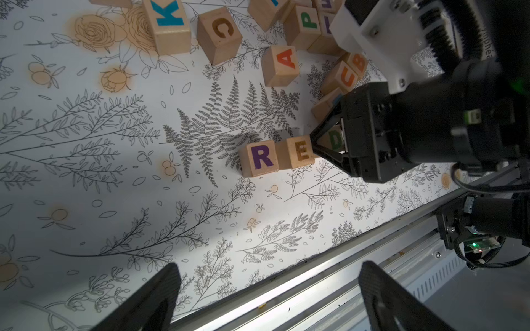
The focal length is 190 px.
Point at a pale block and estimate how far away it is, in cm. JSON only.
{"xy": [280, 68], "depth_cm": 19.1}
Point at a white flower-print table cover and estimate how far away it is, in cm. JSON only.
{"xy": [126, 127], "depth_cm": 15.9}
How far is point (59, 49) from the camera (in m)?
0.146
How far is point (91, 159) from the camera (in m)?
0.148
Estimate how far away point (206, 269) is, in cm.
17.7
